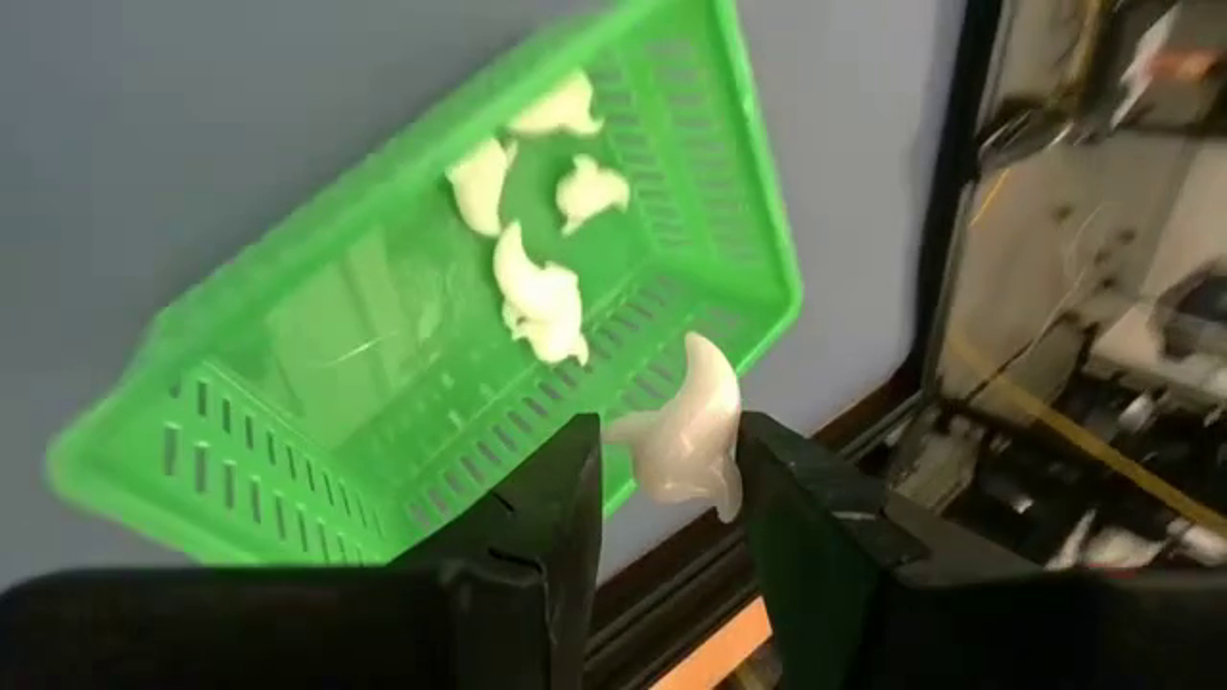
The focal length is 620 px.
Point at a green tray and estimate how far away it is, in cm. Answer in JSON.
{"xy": [290, 411], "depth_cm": 16.7}
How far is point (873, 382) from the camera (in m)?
0.384
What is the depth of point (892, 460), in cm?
41.3
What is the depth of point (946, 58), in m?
0.297
